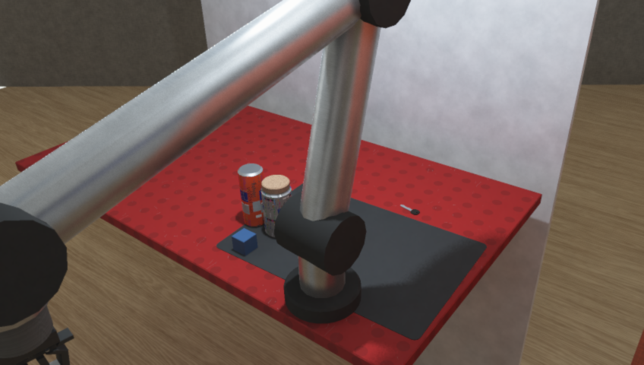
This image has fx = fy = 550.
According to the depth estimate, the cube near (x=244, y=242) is 1092 mm from the camera.
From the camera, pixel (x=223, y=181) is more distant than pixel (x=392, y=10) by 601 mm.
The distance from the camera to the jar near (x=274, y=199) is 1102 mm.
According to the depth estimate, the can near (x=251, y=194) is 1148 mm from the camera.
